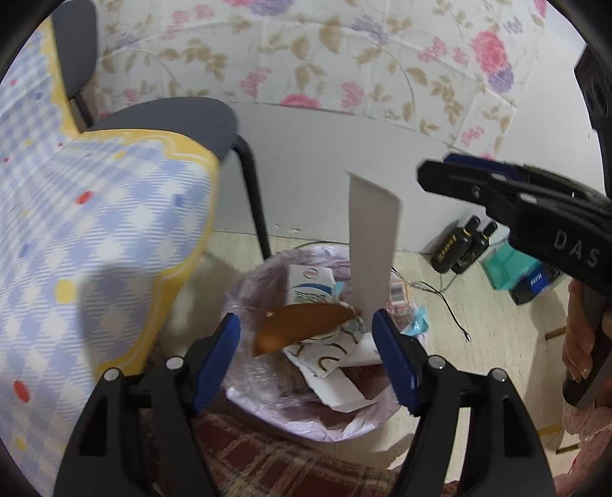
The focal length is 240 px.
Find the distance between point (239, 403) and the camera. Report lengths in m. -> 0.207
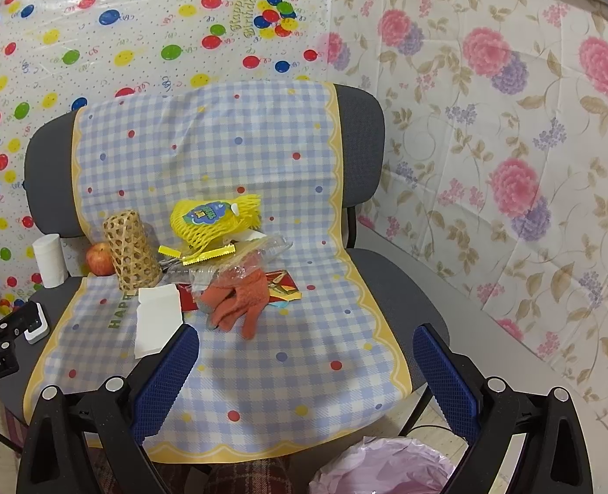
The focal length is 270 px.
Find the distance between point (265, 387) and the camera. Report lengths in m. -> 0.292
